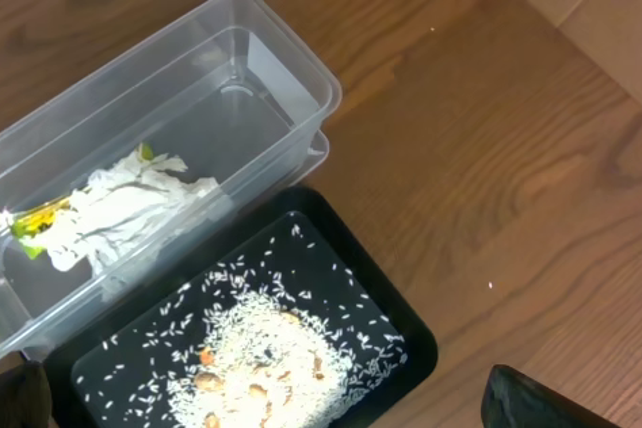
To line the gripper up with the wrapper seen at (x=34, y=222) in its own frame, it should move 0.19 meters left and 0.07 meters down.
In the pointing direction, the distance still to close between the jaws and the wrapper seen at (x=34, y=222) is 0.27 meters.
